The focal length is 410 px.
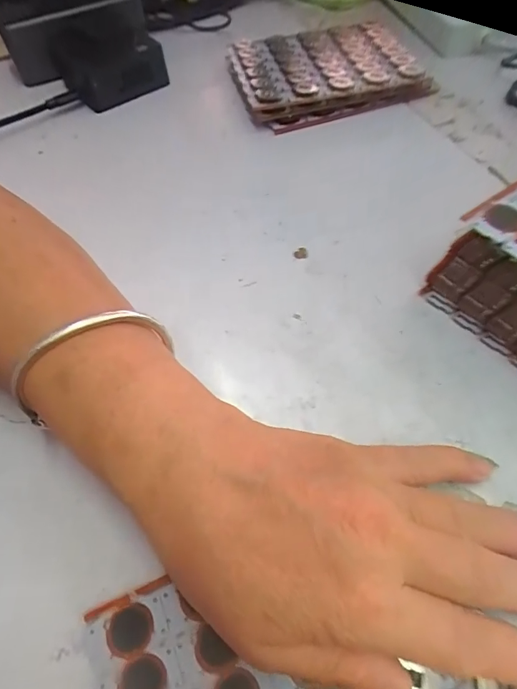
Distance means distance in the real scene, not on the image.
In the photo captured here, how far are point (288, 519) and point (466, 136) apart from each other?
317mm

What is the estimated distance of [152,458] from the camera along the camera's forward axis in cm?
14.5

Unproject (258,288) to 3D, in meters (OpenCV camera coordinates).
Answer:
(0.000, -0.034, 0.247)

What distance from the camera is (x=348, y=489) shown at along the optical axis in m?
0.14

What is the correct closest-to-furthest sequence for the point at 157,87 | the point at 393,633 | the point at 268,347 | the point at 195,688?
the point at 393,633 < the point at 195,688 < the point at 268,347 < the point at 157,87

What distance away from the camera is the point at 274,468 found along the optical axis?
149mm

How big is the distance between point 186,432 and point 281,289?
0.399 feet

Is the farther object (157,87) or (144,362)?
(157,87)

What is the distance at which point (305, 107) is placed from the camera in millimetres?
326

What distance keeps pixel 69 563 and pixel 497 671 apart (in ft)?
0.55

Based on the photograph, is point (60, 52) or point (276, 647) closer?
point (276, 647)

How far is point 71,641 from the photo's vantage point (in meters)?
0.16

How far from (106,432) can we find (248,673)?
4.12 inches

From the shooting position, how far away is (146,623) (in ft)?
0.53

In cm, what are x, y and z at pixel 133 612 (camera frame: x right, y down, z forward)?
(-5.0, 10.7, 16.4)

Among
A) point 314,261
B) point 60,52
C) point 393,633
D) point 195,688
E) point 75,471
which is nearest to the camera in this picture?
point 393,633

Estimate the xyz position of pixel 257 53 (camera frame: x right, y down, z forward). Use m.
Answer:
(-0.001, -0.252, 0.357)

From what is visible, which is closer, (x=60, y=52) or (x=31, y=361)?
(x=31, y=361)

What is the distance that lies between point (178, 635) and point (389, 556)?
0.09m

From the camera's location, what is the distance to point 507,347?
0.706 ft

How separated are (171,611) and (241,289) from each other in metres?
0.17

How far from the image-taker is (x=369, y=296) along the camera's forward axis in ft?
0.79

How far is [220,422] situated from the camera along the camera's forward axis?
0.16 m
